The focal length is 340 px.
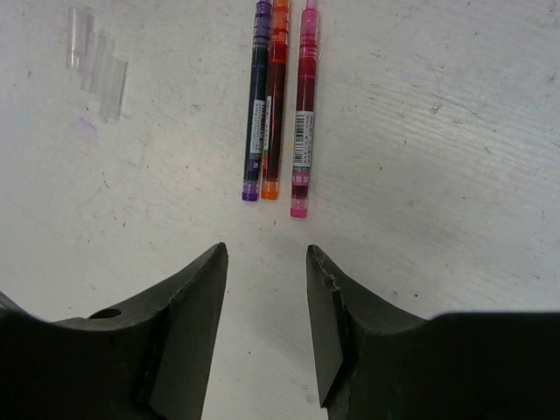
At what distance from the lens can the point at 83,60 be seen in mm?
246

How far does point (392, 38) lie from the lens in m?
0.17

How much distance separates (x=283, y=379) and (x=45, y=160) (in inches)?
9.92

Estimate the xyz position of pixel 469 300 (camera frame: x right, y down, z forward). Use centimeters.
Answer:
(9.7, 4.4, 17.4)

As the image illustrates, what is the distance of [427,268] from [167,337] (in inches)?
5.81

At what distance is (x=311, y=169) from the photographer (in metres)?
0.20

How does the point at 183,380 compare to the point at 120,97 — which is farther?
the point at 120,97

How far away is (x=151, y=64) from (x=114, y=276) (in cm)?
15.9

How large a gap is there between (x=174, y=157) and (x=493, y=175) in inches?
7.34

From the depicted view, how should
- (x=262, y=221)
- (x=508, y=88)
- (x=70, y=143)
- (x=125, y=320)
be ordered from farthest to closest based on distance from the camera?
(x=70, y=143) > (x=262, y=221) > (x=508, y=88) > (x=125, y=320)

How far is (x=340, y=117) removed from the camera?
18.6 centimetres

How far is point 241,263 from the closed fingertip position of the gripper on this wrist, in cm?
7.5

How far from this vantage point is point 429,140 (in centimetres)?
17.1

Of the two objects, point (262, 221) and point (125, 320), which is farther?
point (262, 221)

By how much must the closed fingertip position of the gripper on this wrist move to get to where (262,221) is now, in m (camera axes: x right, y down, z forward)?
(-0.004, -0.013, 0.062)

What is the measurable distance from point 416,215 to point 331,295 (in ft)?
0.35

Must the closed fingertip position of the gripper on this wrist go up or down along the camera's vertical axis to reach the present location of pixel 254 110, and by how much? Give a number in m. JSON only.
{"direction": "up", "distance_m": 0.076}

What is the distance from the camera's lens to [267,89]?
0.19m

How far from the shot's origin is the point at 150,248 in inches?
9.75

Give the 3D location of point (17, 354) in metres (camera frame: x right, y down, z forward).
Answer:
(-0.028, 0.015, 0.036)

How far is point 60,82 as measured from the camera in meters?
0.26

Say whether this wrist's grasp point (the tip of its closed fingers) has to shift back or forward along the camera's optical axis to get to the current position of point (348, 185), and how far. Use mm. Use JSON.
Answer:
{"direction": "forward", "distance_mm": 40}

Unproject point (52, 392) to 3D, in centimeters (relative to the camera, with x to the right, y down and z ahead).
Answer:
(-2.8, 2.2, 4.2)

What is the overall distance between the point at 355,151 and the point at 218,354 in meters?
0.17

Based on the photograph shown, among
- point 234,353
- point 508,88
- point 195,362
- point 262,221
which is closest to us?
point 195,362

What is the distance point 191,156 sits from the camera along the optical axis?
22.4 cm
